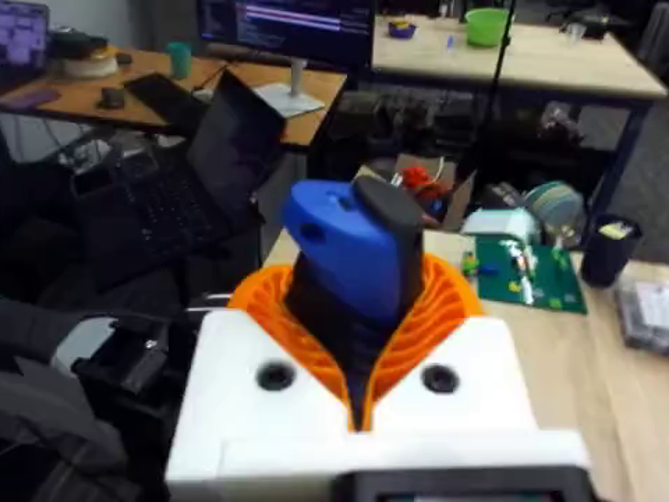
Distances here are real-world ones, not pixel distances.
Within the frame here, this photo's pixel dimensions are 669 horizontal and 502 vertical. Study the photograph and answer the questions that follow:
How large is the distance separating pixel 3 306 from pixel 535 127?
250.9cm

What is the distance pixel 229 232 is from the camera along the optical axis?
917 mm

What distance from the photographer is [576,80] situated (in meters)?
2.069

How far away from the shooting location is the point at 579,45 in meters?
2.546

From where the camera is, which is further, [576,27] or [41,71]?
[576,27]

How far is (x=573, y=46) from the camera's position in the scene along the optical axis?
98.93 inches

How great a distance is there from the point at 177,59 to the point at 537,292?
1.554 metres

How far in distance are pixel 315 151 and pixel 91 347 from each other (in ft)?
3.918

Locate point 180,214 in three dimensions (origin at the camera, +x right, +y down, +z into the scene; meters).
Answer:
(-0.290, -0.070, 0.966)

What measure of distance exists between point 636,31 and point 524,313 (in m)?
4.827

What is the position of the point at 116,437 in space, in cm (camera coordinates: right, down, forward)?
(-18.8, 16.1, 44.5)

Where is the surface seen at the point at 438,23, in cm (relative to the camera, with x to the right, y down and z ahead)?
(56.9, -125.2, 276.8)

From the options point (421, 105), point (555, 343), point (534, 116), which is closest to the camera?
point (555, 343)

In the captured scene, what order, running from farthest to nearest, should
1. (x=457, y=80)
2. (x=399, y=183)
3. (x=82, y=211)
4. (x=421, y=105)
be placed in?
(x=421, y=105) > (x=457, y=80) > (x=399, y=183) > (x=82, y=211)

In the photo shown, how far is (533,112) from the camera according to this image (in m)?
2.641

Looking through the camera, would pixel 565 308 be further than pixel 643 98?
No

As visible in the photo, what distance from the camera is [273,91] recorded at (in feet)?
5.778

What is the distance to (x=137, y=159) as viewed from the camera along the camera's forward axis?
1143 millimetres

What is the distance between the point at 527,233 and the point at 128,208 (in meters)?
0.769

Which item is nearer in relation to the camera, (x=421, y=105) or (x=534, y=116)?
(x=534, y=116)

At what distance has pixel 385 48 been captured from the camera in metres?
2.332

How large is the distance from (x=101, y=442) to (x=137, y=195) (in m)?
0.650

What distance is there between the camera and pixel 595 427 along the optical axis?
2.010 feet
